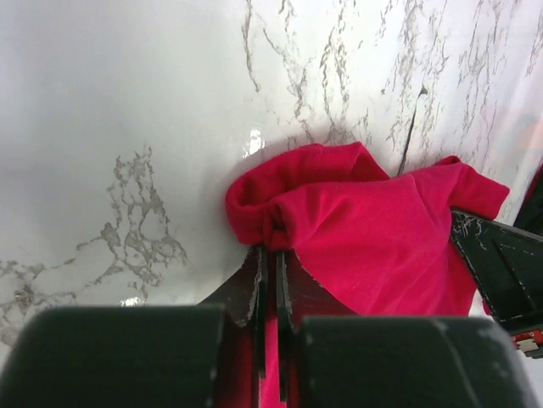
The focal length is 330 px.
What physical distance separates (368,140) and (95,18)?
130 millimetres

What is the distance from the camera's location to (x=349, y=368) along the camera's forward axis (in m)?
0.030

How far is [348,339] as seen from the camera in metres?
0.032

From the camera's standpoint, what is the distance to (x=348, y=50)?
14.4cm

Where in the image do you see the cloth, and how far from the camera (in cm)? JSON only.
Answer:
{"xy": [365, 229], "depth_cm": 15.7}

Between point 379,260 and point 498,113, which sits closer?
point 379,260

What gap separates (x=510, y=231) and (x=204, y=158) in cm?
21.1

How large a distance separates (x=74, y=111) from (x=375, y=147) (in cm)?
14.1

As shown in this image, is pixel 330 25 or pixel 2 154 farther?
pixel 330 25

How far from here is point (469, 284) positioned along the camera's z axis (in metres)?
0.250

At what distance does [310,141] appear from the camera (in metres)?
0.149

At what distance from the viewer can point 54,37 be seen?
83 millimetres

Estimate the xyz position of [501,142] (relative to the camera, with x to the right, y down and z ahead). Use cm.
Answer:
(19.5, -5.5, 28.5)

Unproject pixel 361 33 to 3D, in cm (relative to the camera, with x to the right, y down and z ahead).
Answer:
(3.7, -7.5, 14.5)

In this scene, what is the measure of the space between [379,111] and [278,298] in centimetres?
12.4

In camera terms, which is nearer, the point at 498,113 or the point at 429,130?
the point at 429,130

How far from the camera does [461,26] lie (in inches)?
7.47

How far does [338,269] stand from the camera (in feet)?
0.528
